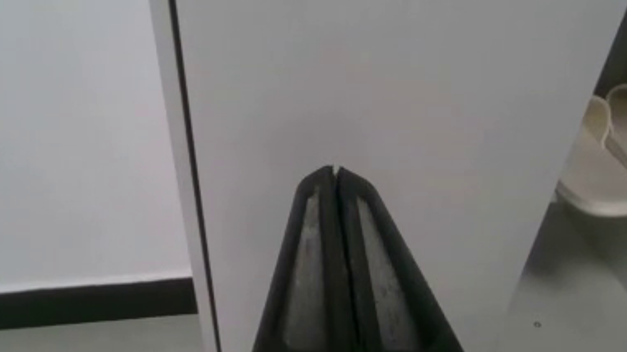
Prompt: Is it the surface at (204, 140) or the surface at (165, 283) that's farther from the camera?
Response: surface at (165, 283)

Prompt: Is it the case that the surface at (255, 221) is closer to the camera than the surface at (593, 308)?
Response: Yes

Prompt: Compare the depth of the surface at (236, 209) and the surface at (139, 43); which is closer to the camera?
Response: surface at (236, 209)

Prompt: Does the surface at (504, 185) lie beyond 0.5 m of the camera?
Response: No

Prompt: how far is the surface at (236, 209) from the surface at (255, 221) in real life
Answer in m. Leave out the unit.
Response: 0.015

